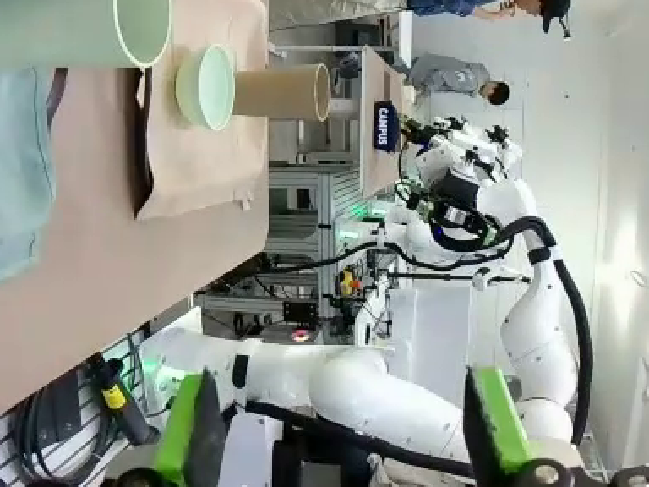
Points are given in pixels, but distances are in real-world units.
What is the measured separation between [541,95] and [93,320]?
524.8cm

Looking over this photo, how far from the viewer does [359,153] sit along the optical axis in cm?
237.6

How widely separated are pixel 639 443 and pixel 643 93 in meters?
2.714

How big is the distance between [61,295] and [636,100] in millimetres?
4919

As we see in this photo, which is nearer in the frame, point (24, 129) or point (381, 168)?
point (24, 129)

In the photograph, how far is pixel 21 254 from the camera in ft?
1.704

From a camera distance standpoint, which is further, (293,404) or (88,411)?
(293,404)

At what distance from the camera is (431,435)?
0.925m

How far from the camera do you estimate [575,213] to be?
536.4 centimetres

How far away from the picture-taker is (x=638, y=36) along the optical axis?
14.154 feet

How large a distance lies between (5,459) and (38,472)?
0.205 feet

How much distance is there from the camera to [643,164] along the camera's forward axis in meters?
4.356

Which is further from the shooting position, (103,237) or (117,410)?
(117,410)

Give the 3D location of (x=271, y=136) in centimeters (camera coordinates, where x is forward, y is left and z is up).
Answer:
(363.8, 32.5, 64.0)

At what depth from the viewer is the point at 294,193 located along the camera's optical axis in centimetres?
293.1

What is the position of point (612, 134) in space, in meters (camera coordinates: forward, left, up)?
(5.010, -2.566, 0.971)

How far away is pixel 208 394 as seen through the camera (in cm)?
14.2

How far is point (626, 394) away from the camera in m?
4.351

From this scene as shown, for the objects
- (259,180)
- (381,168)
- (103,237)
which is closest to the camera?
(103,237)

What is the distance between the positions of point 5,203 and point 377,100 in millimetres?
2214

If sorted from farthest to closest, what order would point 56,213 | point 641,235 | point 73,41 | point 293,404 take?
point 641,235 → point 293,404 → point 56,213 → point 73,41

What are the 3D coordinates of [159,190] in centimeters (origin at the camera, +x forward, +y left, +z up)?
(72.0, 19.9, 6.3)

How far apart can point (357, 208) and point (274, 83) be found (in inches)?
78.60
